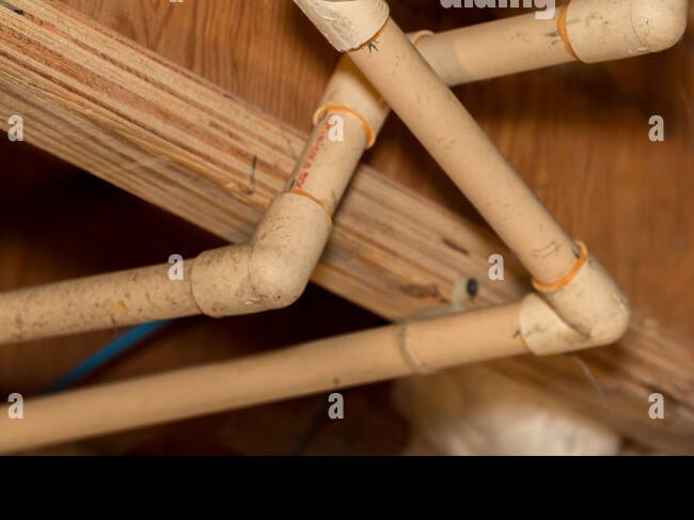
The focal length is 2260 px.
Please report the distance between the lens and the beige plastic pipe near x=234, y=384. I need it in centimeters. Digits only.

83.4

Does the blue electrical wire near x=107, y=356 sit beyond the 90 centimeters mark from the camera? (yes/no)

yes

Depth to the surface at x=576, y=283, please. I need it in centimeters. Digits only.

80.6

Which of the surface at x=625, y=378 and the surface at x=17, y=220 is the camera farther from?

surface at x=17, y=220

Estimate the true distance between the beige plastic pipe near x=234, y=384 and the blue electrical wire near x=107, y=356. I need it in centimeters. Digits only.

32.9

the depth at the surface at x=96, y=247 in centimeters? Digits only.

116.0

Estimate the real-world distance between the surface at x=96, y=247 and the surface at x=576, y=283. I need it in centimeters. Digits only.

42.5

